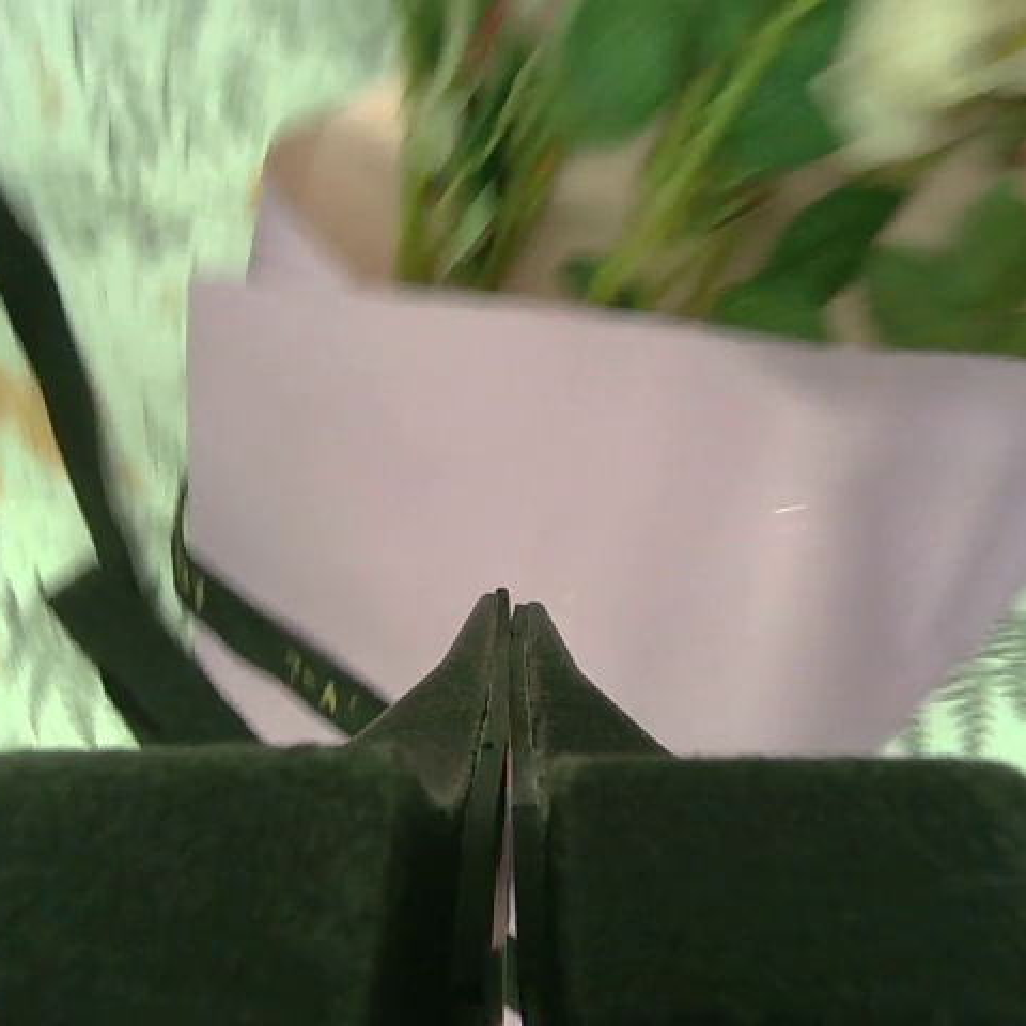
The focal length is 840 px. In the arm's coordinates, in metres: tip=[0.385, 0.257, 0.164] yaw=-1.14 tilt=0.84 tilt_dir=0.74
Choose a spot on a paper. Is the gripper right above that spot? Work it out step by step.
Paper: at (691, 537)
Spot straight below the gripper: (627, 550)
Error right in the picture ≈ 0.019 m
Error up in the picture ≈ 0.006 m
Picture right, in the arm's axes = (cos(yaw), sin(yaw)) = (cos(-1.14), sin(-1.14)) = (0.418, -0.909)
Picture up, in the arm's axes = (-sin(yaw), cos(yaw)) = (0.909, 0.418)
Move = error right × picture right + error up × picture up = 0.019 × (0.418, -0.909) + 0.006 × (0.909, 0.418) = (0.013, -0.015) m
Goal = tip + move = (0.385, 0.257) + (0.013, -0.015) = (0.398, 0.242) m
Distance to move = √(0.013² + (-0.015)²) = 0.01985 m
Lined up (within 0.02 m)? 0.01985 < 0.02, so yes
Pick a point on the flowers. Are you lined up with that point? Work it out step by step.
Flowers: at (734, 150)
Spot straight below the gripper: (627, 550)
Error right in the picture ≈ 0.027 m
Error up in the picture ≈ 0.110 m
Picture right, in the arm's axes = (cos(yaw), sin(yaw)) = (cos(-1.14), sin(-1.14)) = (0.418, -0.909)
Picture up, in the arm's axes = (-sin(yaw), cos(yaw)) = (0.909, 0.418)
Move = error right × picture right + error up × picture up = 0.027 × (0.418, -0.909) + 0.110 × (0.909, 0.418) = (0.111, 0.021) m
Goal = tip + move = (0.385, 0.257) + (0.111, 0.021) = (0.496, 0.278) m
Distance to move = √(0.111² + 0.021²) = 0.113 m
Lined up (within 0.02 m)? 0.113 ≥ 0.02, so no
